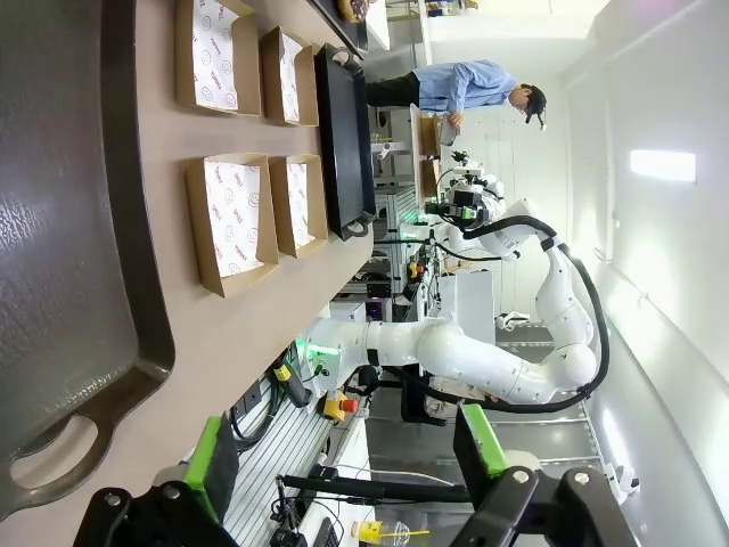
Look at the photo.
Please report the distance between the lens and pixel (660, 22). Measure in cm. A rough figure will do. 205 centimeters.
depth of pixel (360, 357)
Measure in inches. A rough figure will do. 41 inches.
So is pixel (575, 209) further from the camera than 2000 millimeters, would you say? Yes.
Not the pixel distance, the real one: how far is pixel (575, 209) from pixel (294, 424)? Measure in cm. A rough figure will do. 447 centimeters.
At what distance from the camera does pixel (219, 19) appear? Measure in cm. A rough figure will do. 41 centimeters.
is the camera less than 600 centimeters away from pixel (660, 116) Yes.
